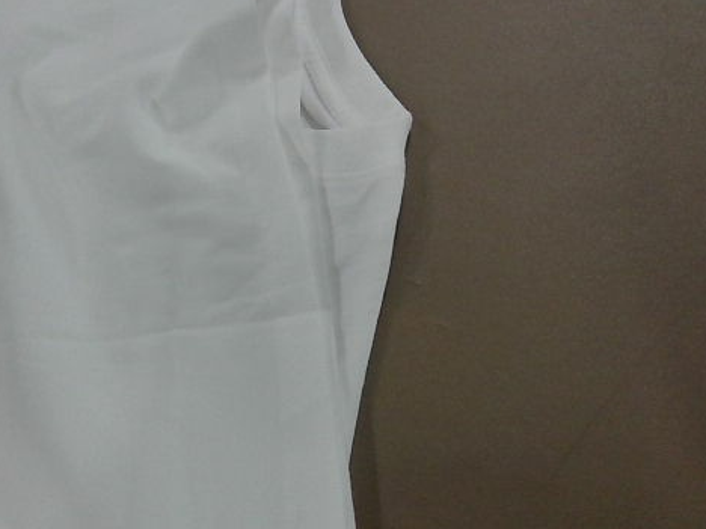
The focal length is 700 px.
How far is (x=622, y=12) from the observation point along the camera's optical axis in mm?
300

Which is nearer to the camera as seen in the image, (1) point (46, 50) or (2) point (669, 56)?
(2) point (669, 56)

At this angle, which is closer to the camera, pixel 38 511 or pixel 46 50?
pixel 38 511

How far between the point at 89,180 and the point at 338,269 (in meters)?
0.128

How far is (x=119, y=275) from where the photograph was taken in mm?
303

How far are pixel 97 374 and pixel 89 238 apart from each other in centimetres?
6.2

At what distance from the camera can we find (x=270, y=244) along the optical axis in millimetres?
293

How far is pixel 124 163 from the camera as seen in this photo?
319mm

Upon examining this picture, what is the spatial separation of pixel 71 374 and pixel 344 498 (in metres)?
0.125

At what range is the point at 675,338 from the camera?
255 mm

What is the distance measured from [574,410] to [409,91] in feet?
0.502

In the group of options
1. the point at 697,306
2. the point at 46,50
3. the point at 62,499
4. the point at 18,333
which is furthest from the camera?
the point at 46,50

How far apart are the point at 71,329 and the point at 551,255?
0.658ft

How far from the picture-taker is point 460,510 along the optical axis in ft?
0.828

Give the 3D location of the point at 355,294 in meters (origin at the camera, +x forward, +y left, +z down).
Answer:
(0.282, -0.001, 0.012)

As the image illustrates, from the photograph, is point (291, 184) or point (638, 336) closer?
point (638, 336)

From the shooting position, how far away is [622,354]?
10.11 inches

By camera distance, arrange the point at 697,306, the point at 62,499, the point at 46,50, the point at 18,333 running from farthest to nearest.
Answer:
the point at 46,50 → the point at 18,333 → the point at 62,499 → the point at 697,306

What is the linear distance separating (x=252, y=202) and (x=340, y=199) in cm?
3.8

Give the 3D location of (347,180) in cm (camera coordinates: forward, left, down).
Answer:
(29.7, 0.2, -3.6)

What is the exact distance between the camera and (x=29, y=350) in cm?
29.7

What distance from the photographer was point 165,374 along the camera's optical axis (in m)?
0.285

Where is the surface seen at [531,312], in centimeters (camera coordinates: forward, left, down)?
(26.9, -6.9, 1.8)
